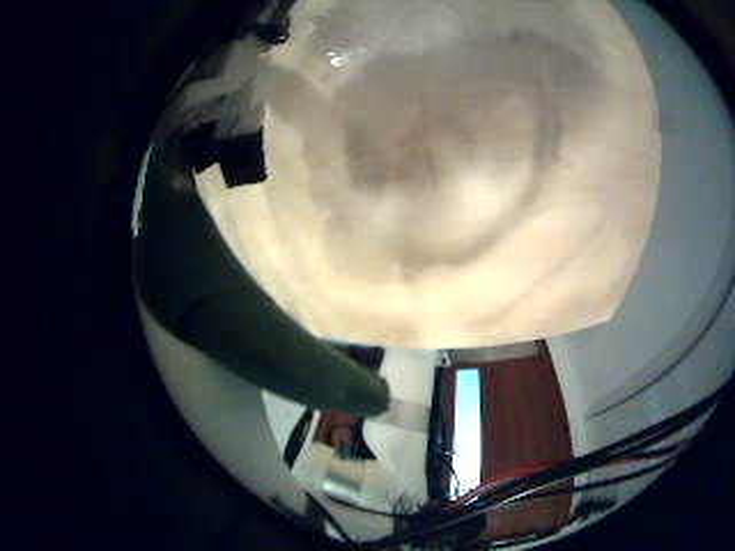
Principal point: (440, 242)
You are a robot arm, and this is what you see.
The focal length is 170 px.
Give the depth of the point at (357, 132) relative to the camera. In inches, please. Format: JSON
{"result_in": 3.0}
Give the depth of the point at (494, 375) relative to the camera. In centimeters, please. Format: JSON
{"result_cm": 107.8}
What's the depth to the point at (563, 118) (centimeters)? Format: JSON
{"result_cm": 6.5}
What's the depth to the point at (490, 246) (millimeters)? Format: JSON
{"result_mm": 124}
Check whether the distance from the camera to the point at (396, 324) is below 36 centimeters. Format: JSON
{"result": true}
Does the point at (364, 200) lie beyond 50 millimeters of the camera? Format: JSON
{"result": true}
